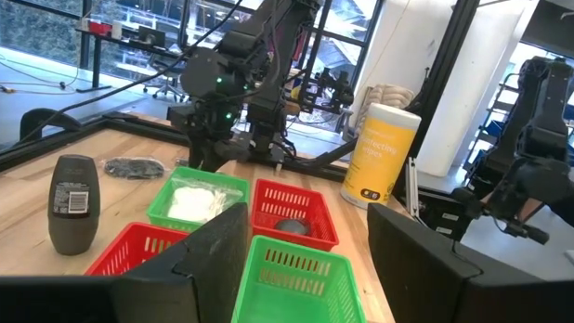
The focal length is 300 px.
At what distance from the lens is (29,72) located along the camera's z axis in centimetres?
382.0

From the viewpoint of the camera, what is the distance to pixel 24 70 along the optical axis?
384.9cm

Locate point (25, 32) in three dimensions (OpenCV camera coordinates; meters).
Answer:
(-3.371, -1.658, 3.832)

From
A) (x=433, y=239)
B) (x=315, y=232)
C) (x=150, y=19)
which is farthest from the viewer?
(x=150, y=19)

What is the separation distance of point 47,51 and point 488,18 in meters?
5.72

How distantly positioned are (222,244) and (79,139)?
0.66m

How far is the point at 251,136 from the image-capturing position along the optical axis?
74.2 cm

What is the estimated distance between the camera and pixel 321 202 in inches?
19.08

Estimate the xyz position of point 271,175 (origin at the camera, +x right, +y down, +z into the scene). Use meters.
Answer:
(-0.035, 0.033, 0.688)

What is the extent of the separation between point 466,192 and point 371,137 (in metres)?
0.41

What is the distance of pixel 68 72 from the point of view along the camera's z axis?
394.2cm

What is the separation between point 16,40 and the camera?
3857mm

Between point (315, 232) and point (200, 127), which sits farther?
point (200, 127)

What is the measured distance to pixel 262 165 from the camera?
2.411 feet

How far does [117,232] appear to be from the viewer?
371 mm

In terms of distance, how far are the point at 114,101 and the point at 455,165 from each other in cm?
478.0

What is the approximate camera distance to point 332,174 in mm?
762

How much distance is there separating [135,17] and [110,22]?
306mm

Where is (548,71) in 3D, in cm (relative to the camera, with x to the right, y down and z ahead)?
(55.2, -19.1, 63.4)

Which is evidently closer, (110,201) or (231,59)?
(110,201)

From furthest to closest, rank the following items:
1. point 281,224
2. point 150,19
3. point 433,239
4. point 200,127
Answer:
point 150,19, point 200,127, point 281,224, point 433,239

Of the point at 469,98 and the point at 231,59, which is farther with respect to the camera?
the point at 469,98

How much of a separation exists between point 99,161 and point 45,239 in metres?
0.23
